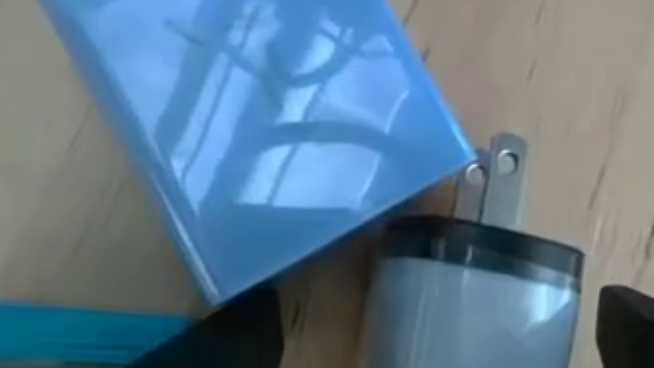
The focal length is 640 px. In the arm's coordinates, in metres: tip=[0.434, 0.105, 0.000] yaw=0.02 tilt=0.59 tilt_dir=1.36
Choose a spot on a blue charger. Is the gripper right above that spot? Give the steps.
Blue charger: pixel (249, 65)
Going straight down, the gripper lands at: (450, 308)
Gap right in the image: about -0.034 m
Gap up in the image: about 0.034 m
Image right, in the arm's axes = (cos(yaw), sin(yaw)) = (cos(0.02), sin(0.02)) = (1.000, 0.020)
Image up, in the arm's axes = (-sin(yaw), cos(yaw)) = (-0.020, 1.000)
Move = gap right * image right + gap up * image up = -0.034 * (1.000, 0.020) + 0.034 * (-0.020, 1.000) = (-0.035, 0.033) m
Target = tip + move = (0.434, 0.105) + (-0.035, 0.033) = (0.399, 0.138) m
Distance to move = sqrt((-0.035)^2 + 0.033^2) = 0.048 m
Lined up (within 0.02 m)? 0.048 >= 0.02, so no
